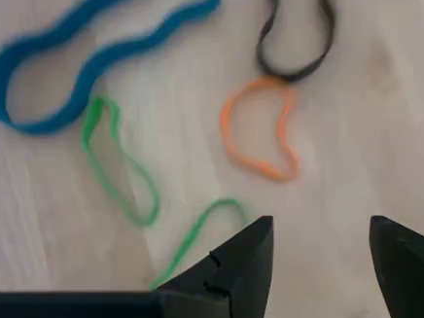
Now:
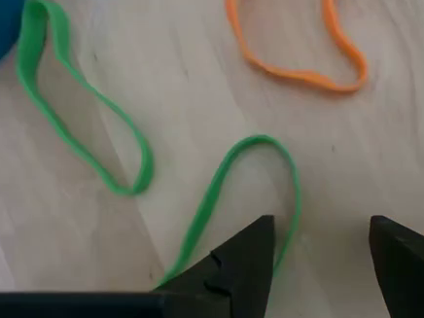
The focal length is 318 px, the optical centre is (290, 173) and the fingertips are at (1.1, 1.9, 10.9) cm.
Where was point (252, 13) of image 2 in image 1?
[234, 122]
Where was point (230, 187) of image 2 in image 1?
[206, 229]
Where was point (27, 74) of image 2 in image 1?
[85, 138]
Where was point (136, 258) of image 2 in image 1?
[137, 268]
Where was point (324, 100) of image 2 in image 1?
[271, 182]
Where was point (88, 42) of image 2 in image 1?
[126, 122]
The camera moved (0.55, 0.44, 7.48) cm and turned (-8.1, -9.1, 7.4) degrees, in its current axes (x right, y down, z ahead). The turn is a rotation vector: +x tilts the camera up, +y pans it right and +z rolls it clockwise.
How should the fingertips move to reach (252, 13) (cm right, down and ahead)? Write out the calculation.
Match in image 1: (234, 122)
Lens distortion: small
Without the rotation = (234, 122) rotated by (8.1, 9.1, -7.4) degrees = (275, 80)
Parallax in y = 80 - 13 = 67 px
Pixels from centre = 80 - 173 = -93 px
Depth = (focal length × move down - pixels from centre × move ahead) / parallax = (318 × 0.44 - (-93) × 7.48) / 67 = (139.92 - (-695.64)) / 67 = 835.56 / 67 = 12.5 cm
Right of the camera = (x - centre x) × depth / focal length = (252 - 290) × 12.5 / 318 = -1.5 cm
Down from the camera = (y - centre y) × depth / focal length = (13 - 173) × 12.5 / 318 = -6.3 cm
From the fingertips = (right, down, depth) - fingertips = (-1.5, -6.3, 12.5) - (1.1, 1.9, 10.9) = (-2.6, -8.2, 1.6) cm
Would the fingertips close on that exact spot? no
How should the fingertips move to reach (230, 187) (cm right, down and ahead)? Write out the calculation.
Match in image 1: (206, 229)
Lens distortion: small
Without the rotation = (206, 229) rotated by (8.1, 9.1, -7.4) degrees = (264, 189)
Parallax in x = 264 - 230 = 34 px
Pixels from centre = 264 - 290 = -26 px
Depth = (focal length × move right - pixels from centre × move ahead) / parallax = (318 × 0.55 - (-26) × 7.48) / 34 = (174.9 - (-194.48)) / 34 = 369.38 / 34 = 10.9 cm
Right of the camera = (x - centre x) × depth / focal length = (230 - 290) × 10.9 / 318 = -2.1 cm
Down from the camera = (y - centre y) × depth / focal length = (187 - 173) × 10.9 / 318 = 0.5 cm
From the fingertips = (right, down, depth) - fingertips = (-2.1, 0.5, 10.9) - (1.1, 1.9, 10.9) = (-3.2, -1.4, 0.0) cm
Would the fingertips close on that exact spot? maybe
